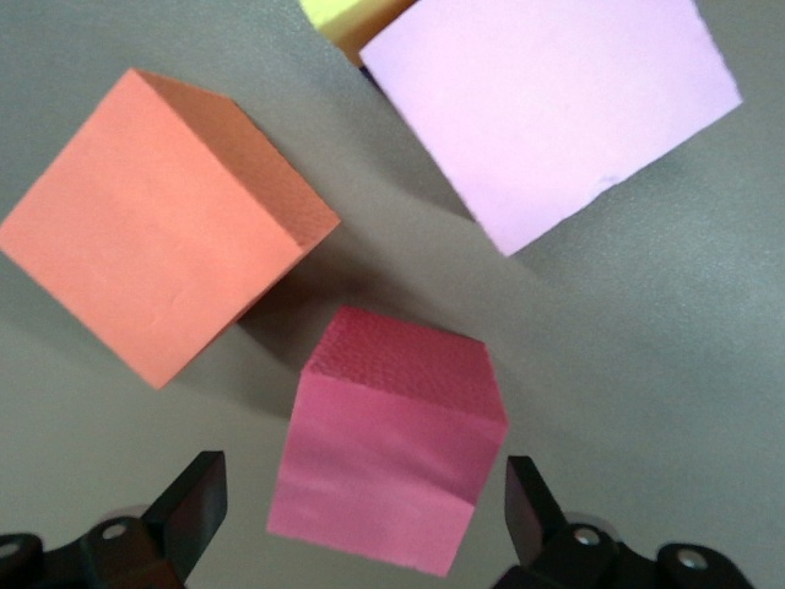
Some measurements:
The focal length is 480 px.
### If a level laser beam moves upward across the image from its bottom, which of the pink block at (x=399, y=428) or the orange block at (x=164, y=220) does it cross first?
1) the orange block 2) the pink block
2) the pink block

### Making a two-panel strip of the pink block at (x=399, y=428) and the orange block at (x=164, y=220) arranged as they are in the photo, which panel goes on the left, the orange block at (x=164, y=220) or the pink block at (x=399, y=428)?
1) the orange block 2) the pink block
1) the orange block

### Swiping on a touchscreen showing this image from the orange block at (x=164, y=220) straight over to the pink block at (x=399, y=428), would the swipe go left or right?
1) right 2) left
1) right

